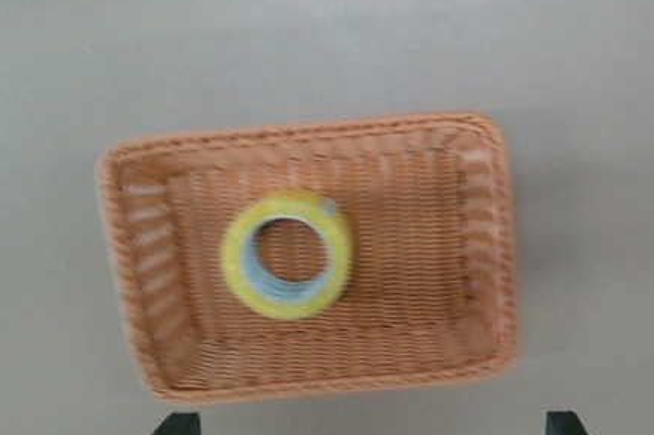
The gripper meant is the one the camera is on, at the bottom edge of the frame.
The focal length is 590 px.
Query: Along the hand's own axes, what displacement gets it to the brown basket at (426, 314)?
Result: It's 0.023 meters right, 0.080 meters down and 0.398 meters forward in the gripper's frame.
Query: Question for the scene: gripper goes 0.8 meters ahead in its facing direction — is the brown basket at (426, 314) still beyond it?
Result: No.
